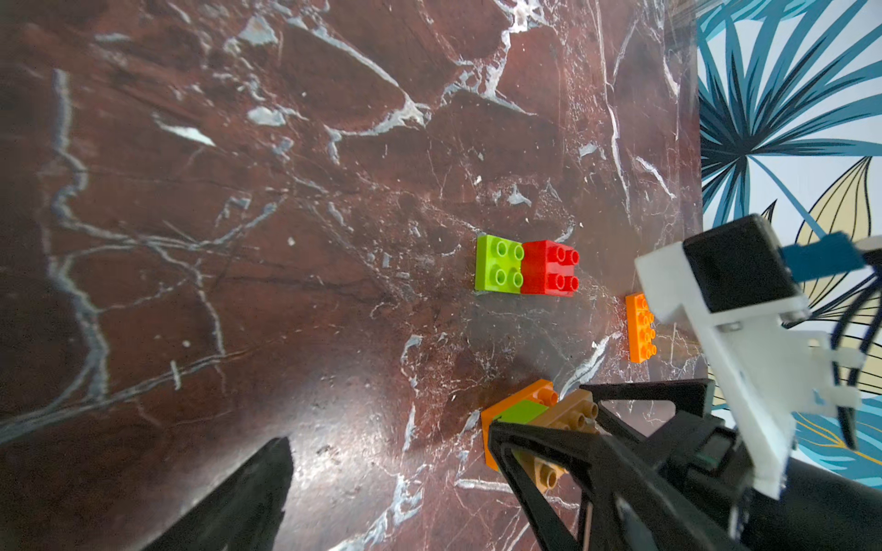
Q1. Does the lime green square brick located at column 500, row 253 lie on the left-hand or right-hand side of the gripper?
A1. right

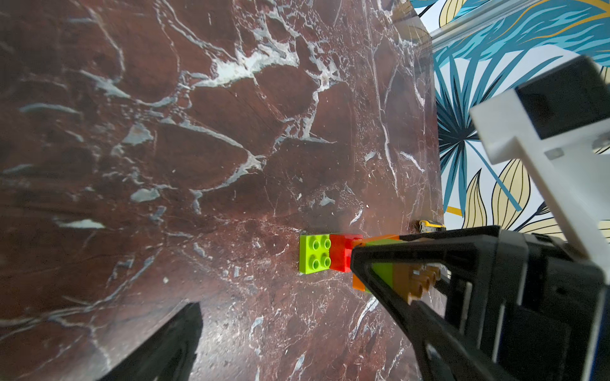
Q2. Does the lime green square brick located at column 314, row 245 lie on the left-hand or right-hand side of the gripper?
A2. right

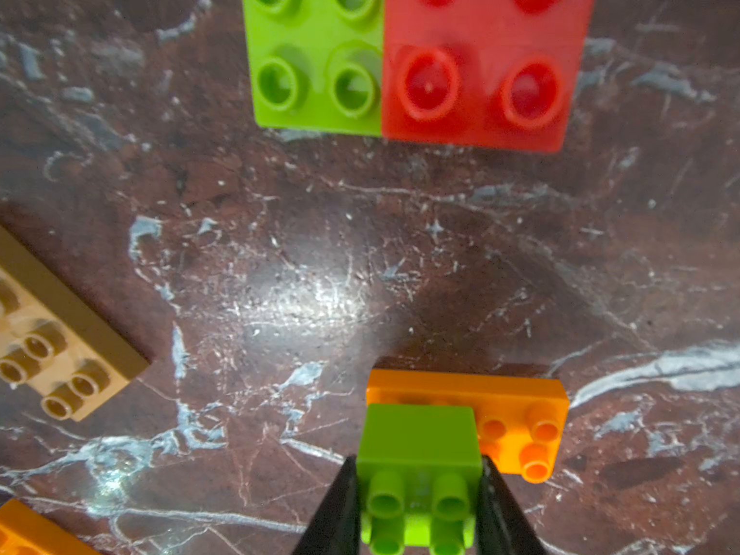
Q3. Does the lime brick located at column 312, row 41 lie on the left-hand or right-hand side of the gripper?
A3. left

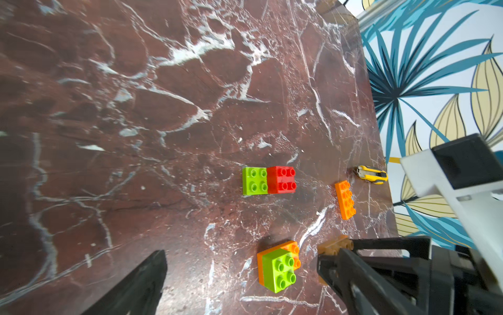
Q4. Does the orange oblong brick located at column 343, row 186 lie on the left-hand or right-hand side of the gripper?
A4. right

